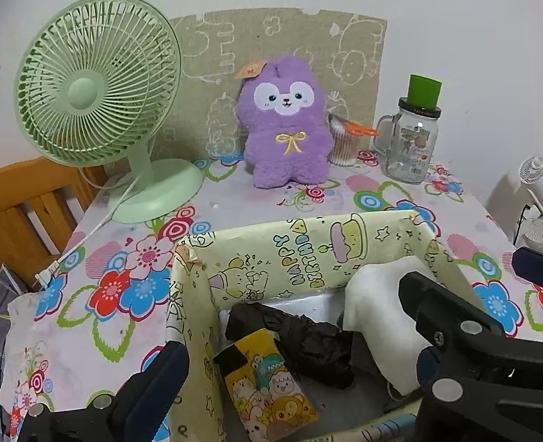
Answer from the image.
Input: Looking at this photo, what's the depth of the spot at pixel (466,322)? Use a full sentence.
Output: From the lens, the spot at pixel (466,322) is about 6.1 centimeters away.
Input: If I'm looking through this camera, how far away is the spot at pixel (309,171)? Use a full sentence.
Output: From the lens, the spot at pixel (309,171) is about 41.2 centimeters away.
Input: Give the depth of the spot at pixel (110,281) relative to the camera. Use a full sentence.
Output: The spot at pixel (110,281) has a depth from the camera of 29.4 centimeters.
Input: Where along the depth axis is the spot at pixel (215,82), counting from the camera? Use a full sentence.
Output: In this image, the depth of the spot at pixel (215,82) is roughly 44.3 centimeters.
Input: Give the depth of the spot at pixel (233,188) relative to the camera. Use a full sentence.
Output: Along the camera's viewing axis, the spot at pixel (233,188) is 43.2 centimeters out.
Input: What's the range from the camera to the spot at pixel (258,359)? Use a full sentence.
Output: The spot at pixel (258,359) has a depth from the camera of 16.4 centimeters.
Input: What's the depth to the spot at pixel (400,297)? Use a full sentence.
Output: The spot at pixel (400,297) is at a depth of 10.5 centimeters.
